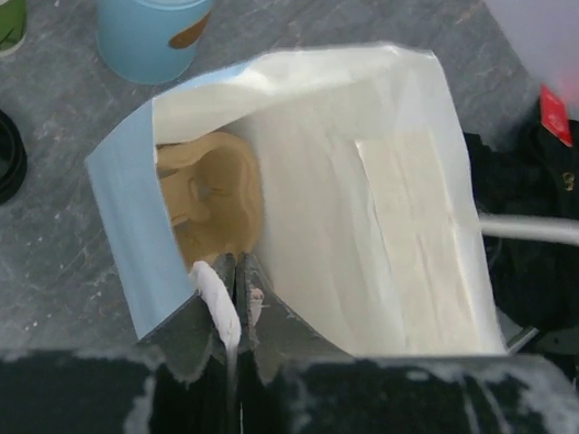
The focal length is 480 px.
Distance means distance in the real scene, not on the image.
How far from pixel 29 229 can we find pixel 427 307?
0.366 metres

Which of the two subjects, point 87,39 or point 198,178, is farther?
point 87,39

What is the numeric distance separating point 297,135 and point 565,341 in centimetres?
52.2

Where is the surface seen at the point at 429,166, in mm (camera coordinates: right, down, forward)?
(58, -22, 208)

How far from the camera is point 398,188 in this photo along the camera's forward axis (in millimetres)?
216

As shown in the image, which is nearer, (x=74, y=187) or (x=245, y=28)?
(x=74, y=187)

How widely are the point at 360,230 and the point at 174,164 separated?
3.98 inches

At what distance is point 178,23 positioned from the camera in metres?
0.395

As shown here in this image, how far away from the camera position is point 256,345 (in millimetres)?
80

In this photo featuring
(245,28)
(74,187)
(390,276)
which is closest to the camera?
(390,276)

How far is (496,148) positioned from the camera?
649mm

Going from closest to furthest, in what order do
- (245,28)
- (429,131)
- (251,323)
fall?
(251,323), (429,131), (245,28)

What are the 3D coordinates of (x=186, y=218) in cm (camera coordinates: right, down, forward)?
(-5.8, 0.1, 26.2)

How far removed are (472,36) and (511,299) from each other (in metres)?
0.359

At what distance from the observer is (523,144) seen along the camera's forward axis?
61.9 centimetres

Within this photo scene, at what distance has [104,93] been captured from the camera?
0.472 m

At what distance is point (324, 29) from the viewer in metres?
0.588

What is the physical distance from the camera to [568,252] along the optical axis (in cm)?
57.6

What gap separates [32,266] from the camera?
0.418 m

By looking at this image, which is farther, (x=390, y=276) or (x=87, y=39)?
(x=87, y=39)

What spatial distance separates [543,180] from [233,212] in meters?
0.470

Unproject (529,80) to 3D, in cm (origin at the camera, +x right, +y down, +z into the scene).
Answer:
(33.6, -19.3, 69.8)

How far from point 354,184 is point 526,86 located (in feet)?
1.914
